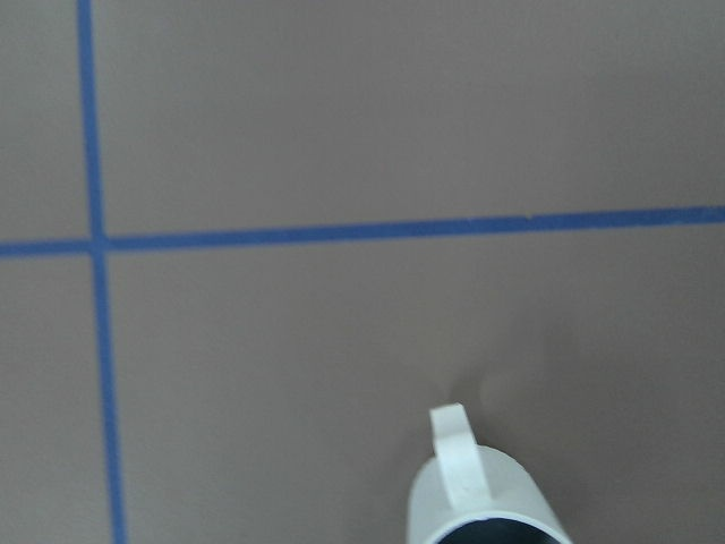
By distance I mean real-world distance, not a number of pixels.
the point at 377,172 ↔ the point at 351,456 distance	0.174 metres.
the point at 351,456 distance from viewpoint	0.323 metres.
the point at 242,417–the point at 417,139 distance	0.202 metres.
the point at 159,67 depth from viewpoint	0.330 metres.
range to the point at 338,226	0.321 metres.
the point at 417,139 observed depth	0.316 metres.
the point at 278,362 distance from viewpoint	0.326 metres.
